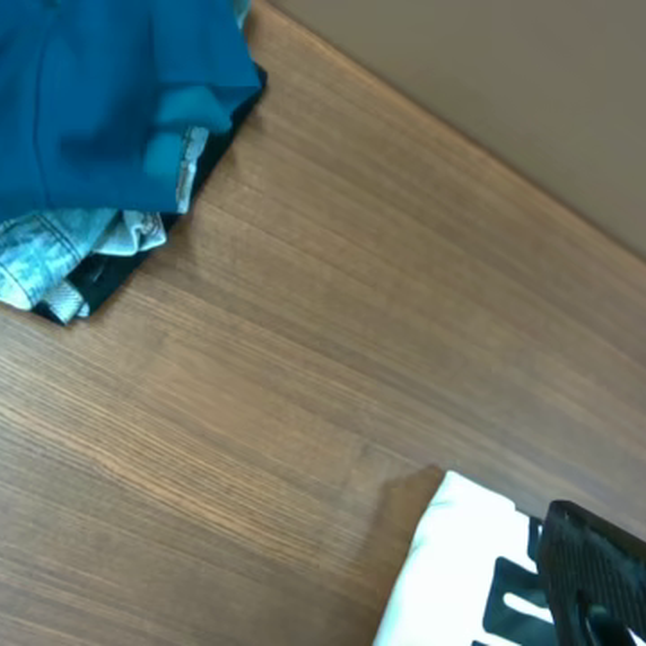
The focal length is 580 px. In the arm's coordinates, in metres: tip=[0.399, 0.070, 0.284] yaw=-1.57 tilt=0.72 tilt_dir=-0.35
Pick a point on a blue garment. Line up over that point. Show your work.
Blue garment: at (4, 108)
Going straight down, the gripper lands at: (122, 469)
Offset right in the image ≈ -0.079 m
Offset up in the image ≈ 0.182 m
Image right, in the arm's axes = (cos(yaw), sin(yaw)) = (cos(-1.57), sin(-1.57)) = (0.001, -1.000)
Image up, in the arm's axes = (-sin(yaw), cos(yaw)) = (1.000, 0.001)
Move = offset right · image right + offset up · image up = -0.079 · (0.001, -1.000) + 0.182 · (1.000, 0.001) = (0.182, 0.079) m
Goal = tip + move = (0.399, 0.070) + (0.182, 0.079) = (0.581, 0.149) m
Length of the move = √(0.182² + 0.079²) = 0.198 m
Lined up to begin with (within 0.02 m)? 0.198 ≥ 0.02, so no
